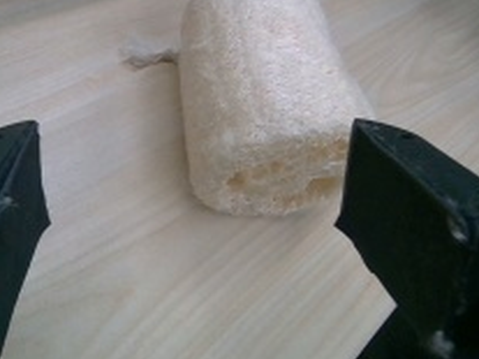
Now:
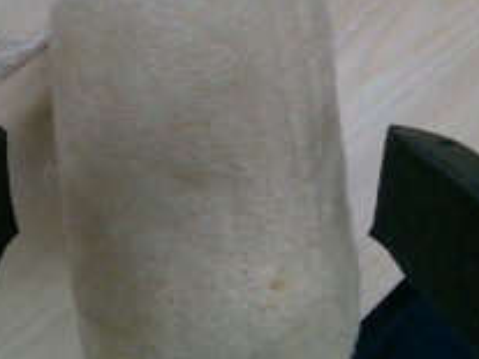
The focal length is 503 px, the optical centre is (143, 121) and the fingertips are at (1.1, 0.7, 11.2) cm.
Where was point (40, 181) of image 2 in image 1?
[158, 124]
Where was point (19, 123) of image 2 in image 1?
[143, 94]
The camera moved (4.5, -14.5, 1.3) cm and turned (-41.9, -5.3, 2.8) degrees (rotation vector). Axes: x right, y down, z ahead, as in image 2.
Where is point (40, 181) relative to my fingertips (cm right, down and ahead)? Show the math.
Match in image 1: (158, 124)
Lens distortion: small
With the camera's turn undone = (158, 124) rotated by (41.9, 5.3, -2.8) degrees = (209, -330)
Shift in y = -330 − 181 = -511 px
Pixels from centre = -330 − 121 = -451 px
Depth = (focal length × move down − pixels from centre × move ahead) / shift = (503 × (-14.5) − (-451) × 1.3) / (-511) = (-7293.5 − (-586.3)) / (-511) = -6707.2 / (-511) = 13.1 cm
Right of the camera = (x − centre x) × depth / focal length = (40 − 143) × 13.1 / 503 = -2.7 cm
Down from the camera = (y − centre y) × depth / focal length = (181 − 121) × 13.1 / 503 = 1.6 cm
From the fingertips = (right, down, depth) − fingertips = (-2.7, 1.6, 13.1) − (1.1, 0.7, 11.2) = (-3.8, 0.9, 1.9) cm
Would the fingertips close on that exact spot? maybe
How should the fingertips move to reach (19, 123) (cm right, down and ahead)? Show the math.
Match in image 1: (143, 94)
Lens distortion: small
With the camera's turn undone = (143, 94) rotated by (41.9, 5.3, -2.8) degrees = (188, -385)
Shift in y = -385 − 123 = -508 px
Pixels from centre = -385 − 121 = -506 px
Depth = (focal length × move down − pixels from centre × move ahead) / shift = (503 × (-14.5) − (-506) × 1.3) / (-508) = (-7293.5 − (-657.8)) / (-508) = -6635.7 / (-508) = 13.1 cm
Right of the camera = (x − centre x) × depth / focal length = (19 − 143) × 13.1 / 503 = -3.2 cm
Down from the camera = (y − centre y) × depth / focal length = (123 − 121) × 13.1 / 503 = 0.1 cm
From the fingertips = (right, down, depth) − fingertips = (-3.2, 0.1, 13.1) − (1.1, 0.7, 11.2) = (-4.3, -0.6, 1.9) cm
Would the fingertips close on that exact spot? no
